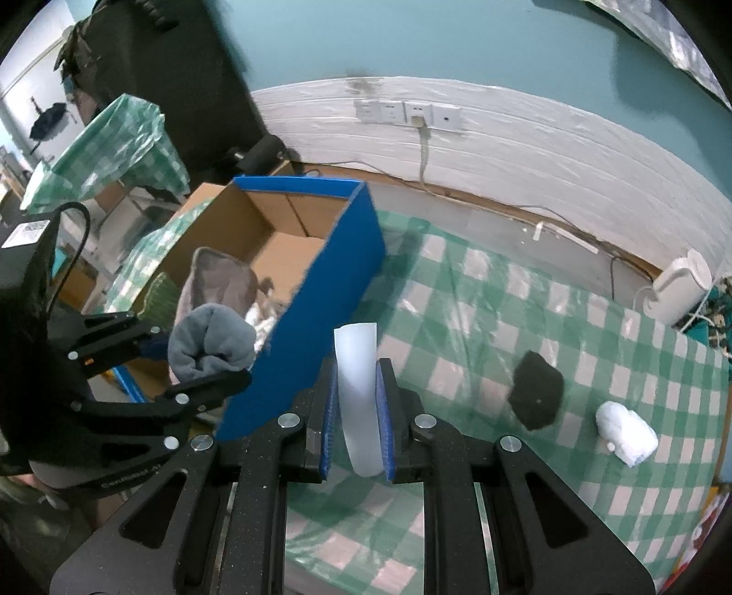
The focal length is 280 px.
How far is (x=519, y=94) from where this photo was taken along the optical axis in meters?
0.460

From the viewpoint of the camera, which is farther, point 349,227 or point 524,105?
point 524,105

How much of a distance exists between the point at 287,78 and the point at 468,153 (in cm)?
66.9

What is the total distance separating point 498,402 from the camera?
0.790 feet

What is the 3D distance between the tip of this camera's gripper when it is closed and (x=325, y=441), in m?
0.057

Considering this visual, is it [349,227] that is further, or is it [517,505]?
[349,227]

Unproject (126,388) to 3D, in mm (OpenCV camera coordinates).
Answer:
(-228, 93, 204)

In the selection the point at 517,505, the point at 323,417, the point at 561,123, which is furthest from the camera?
the point at 561,123

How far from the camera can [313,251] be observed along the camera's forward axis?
390 mm

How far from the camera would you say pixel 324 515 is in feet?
0.679

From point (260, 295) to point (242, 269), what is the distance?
6.0 cm

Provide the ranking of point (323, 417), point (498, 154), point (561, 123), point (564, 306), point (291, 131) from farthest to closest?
point (291, 131) → point (498, 154) → point (561, 123) → point (564, 306) → point (323, 417)

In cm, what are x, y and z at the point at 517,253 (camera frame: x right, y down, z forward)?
(47.6, -12.4, 72.0)

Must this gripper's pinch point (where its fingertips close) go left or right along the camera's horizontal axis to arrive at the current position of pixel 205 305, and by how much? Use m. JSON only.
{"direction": "left", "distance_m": 0.088}

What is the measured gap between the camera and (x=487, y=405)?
242 millimetres

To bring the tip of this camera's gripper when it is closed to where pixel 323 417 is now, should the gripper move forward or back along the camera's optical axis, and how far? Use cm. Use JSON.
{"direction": "back", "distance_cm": 5.0}

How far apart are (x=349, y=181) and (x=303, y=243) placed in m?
0.156

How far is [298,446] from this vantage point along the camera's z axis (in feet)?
0.234

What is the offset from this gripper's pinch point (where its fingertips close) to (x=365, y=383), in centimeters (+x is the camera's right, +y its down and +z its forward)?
(0.4, -0.1, -1.6)

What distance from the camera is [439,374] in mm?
264

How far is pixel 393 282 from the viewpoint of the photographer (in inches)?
12.38

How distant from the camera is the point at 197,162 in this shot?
85.4cm

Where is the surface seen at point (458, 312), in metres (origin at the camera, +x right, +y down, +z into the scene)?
(0.111, 0.018, 0.287)

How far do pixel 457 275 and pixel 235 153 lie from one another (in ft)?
3.461

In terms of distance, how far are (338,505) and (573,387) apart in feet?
0.879

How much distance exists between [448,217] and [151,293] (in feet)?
2.696

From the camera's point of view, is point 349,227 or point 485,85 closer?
point 349,227
